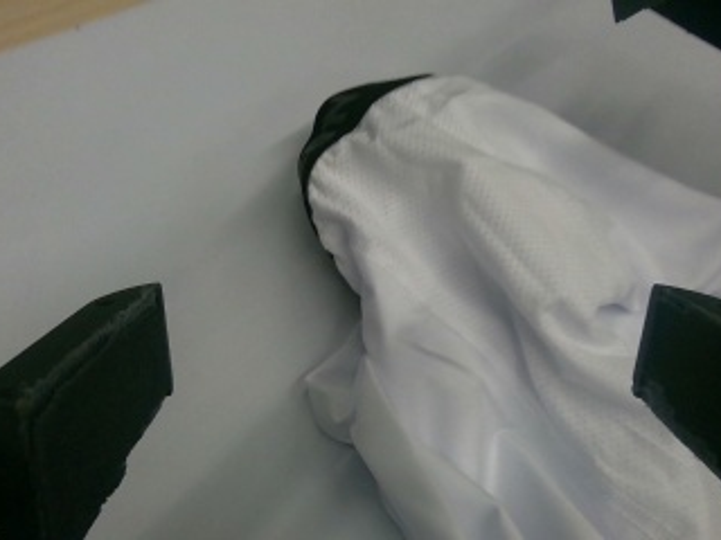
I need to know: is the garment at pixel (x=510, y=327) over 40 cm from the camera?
No.
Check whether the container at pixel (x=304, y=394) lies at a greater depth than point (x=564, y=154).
This photo doesn't show any container.
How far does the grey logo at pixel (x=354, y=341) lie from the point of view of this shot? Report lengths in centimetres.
I don't see a grey logo.
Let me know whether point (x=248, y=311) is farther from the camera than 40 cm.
No.
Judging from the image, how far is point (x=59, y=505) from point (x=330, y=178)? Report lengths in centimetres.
13.9 cm.
